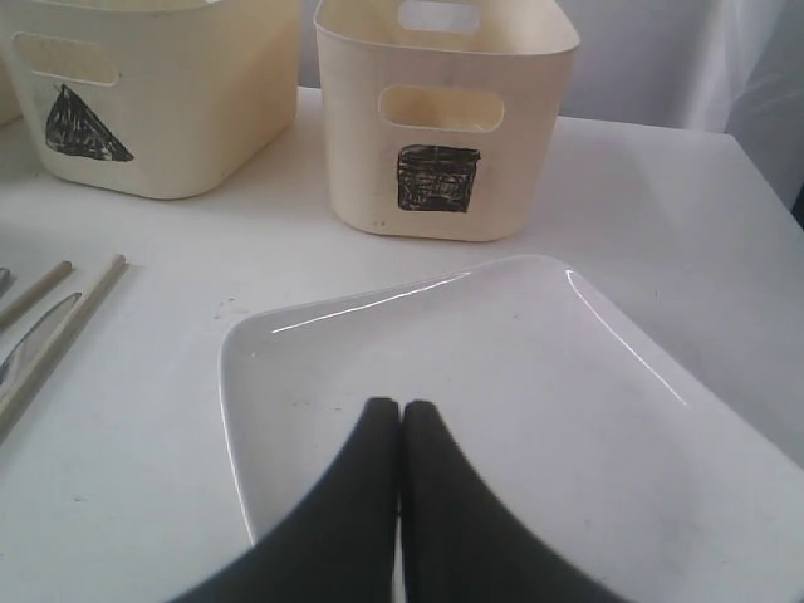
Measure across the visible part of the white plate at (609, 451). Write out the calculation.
Physical span ≈ 29.8 cm
Opposite edges: (221, 366), (793, 464)
Span in the image = √((793 − 221)² + (464 − 366)²) = 580 px
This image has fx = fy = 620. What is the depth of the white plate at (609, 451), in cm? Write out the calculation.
Distance = focal length × physical span ÷ span in the image = 620 × 29.8 ÷ 580 = 31.9 cm
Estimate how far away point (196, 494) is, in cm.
28.5
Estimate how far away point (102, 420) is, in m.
0.318
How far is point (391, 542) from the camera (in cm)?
9.5
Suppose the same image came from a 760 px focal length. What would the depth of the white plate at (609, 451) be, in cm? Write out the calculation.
Distance = focal length × physical span ÷ span in the image = 760 × 29.8 ÷ 580 = 39.0 cm
